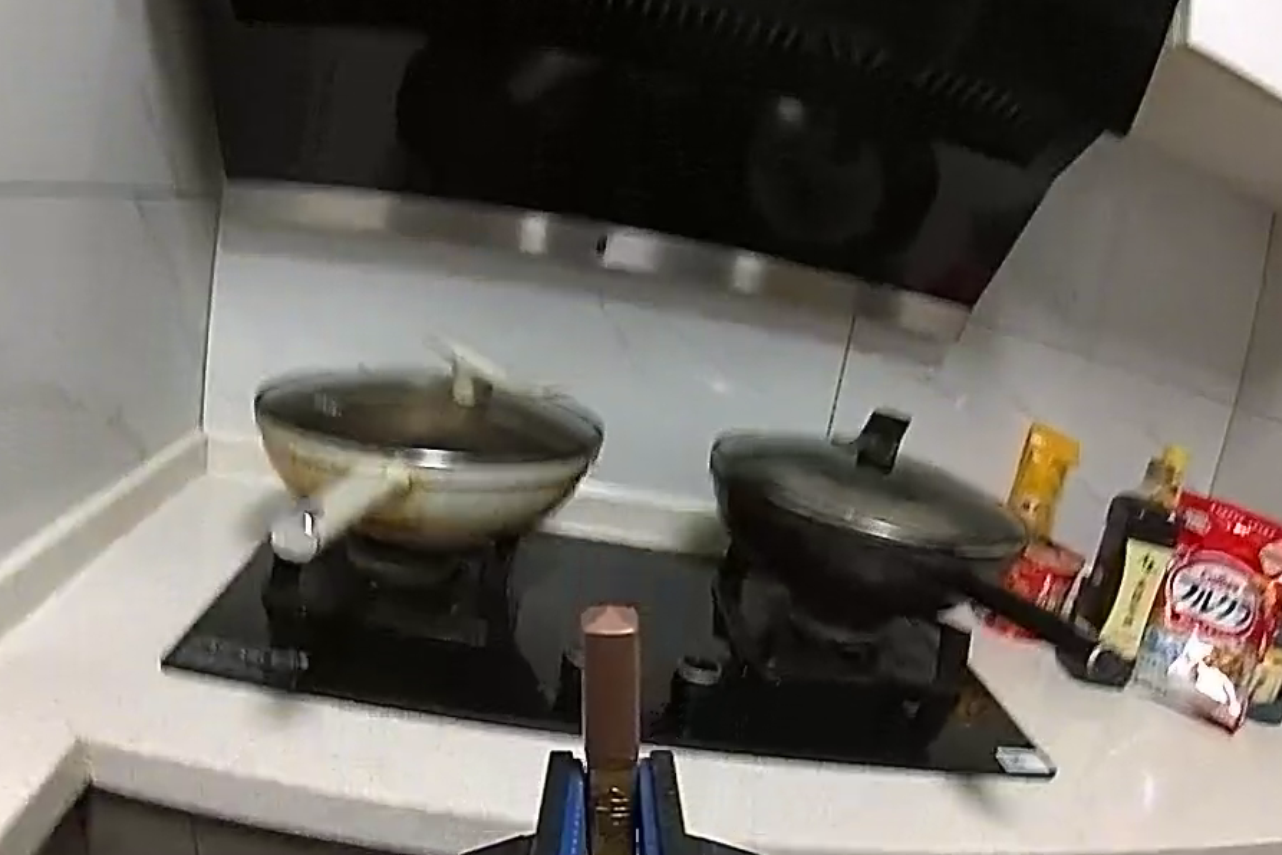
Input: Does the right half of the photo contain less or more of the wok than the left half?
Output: less
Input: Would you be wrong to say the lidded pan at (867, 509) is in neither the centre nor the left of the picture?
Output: no
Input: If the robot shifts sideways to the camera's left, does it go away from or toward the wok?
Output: toward
